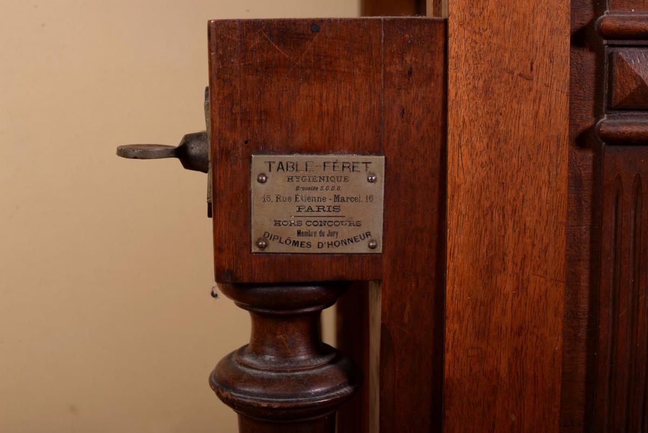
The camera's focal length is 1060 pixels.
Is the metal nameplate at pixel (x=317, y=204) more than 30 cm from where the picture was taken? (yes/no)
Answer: yes
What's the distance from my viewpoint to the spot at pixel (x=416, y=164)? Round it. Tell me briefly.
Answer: It's 47 cm away.
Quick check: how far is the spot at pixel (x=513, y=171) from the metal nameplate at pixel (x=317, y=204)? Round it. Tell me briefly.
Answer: Roughly 9 cm in a straight line.
